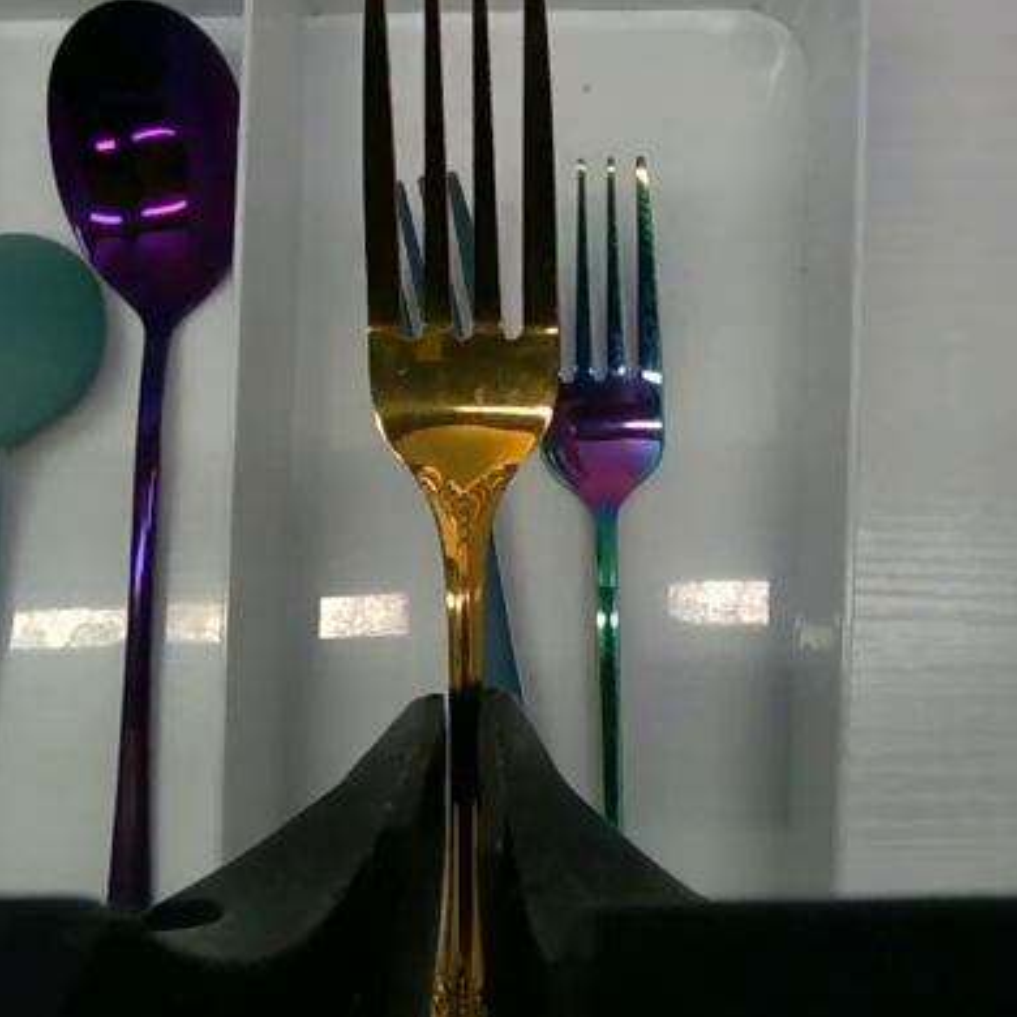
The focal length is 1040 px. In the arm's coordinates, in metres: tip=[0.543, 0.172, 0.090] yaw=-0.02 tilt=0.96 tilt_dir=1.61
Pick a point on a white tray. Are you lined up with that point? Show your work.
White tray: at (713, 66)
Where the gripper would land if lowered vertically: (499, 705)
Offset right in the picture ≈ 0.045 m
Offset up in the picture ≈ 0.122 m
Picture right, in the arm's axes = (cos(yaw), sin(yaw)) = (cos(-0.02), sin(-0.02)) = (1.000, -0.020)
Picture up, in the arm's axes = (-sin(yaw), cos(yaw)) = (0.020, 1.000)
Move = offset right · picture right + offset up · picture up = 0.045 · (1.000, -0.020) + 0.122 · (0.020, 1.000) = (0.047, 0.121) m
New position = tip + move = (0.543, 0.172) + (0.047, 0.121) = (0.590, 0.293) m
Length of the move = √(0.047² + 0.121²) = 0.130 m
Lined up (within 0.02 m)? 0.130 ≥ 0.02, so no
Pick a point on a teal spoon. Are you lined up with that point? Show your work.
Teal spoon: at (6, 322)
Where the gripper would land if lowered vertically: (499, 705)
Offset right in the picture ≈ -0.094 m
Offset up in the picture ≈ 0.075 m
Picture right, in the arm's axes = (cos(yaw), sin(yaw)) = (cos(-0.02), sin(-0.02)) = (1.000, -0.020)
Picture up, in the arm's axes = (-sin(yaw), cos(yaw)) = (0.020, 1.000)
Move = offset right · picture right + offset up · picture up = -0.094 · (1.000, -0.020) + 0.075 · (0.020, 1.000) = (-0.092, 0.077) m
New position = tip + move = (0.543, 0.172) + (-0.092, 0.077) = (0.451, 0.249) m
Length of the move = √((-0.092)² + 0.077²) = 0.120 m
Lined up (within 0.02 m)? 0.120 ≥ 0.02, so no
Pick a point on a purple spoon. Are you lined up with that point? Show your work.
Purple spoon: at (144, 95)
Where the gripper would land if lowered vertically: (499, 705)
Offset right in the picture ≈ -0.059 m
Offset up in the picture ≈ 0.110 m
Picture right, in the arm's axes = (cos(yaw), sin(yaw)) = (cos(-0.02), sin(-0.02)) = (1.000, -0.020)
Picture up, in the arm's axes = (-sin(yaw), cos(yaw)) = (0.020, 1.000)
Move = offset right · picture right + offset up · picture up = -0.059 · (1.000, -0.020) + 0.110 · (0.020, 1.000) = (-0.057, 0.111) m
New position = tip + move = (0.543, 0.172) + (-0.057, 0.111) = (0.486, 0.283) m
Length of the move = √((-0.057)² + 0.111²) = 0.125 m
Lined up (within 0.02 m)? 0.125 ≥ 0.02, so no
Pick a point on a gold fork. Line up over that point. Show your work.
Gold fork: at (462, 400)
Where the gripper would land if lowered vertically: (499, 705)
Offset right in the picture ≈ 0.002 m
Offset up in the picture ≈ 0.043 m
Picture right, in the arm's axes = (cos(yaw), sin(yaw)) = (cos(-0.02), sin(-0.02)) = (1.000, -0.020)
Picture up, in the arm's axes = (-sin(yaw), cos(yaw)) = (0.020, 1.000)
Move = offset right · picture right + offset up · picture up = 0.002 · (1.000, -0.020) + 0.043 · (0.020, 1.000) = (0.003, 0.043) m
New position = tip + move = (0.543, 0.172) + (0.003, 0.043) = (0.546, 0.215) m
Length of the move = √(0.003² + 0.043²) = 0.043 m
Lined up before the move (within 0.02 m)? 0.043 ≥ 0.02, so no
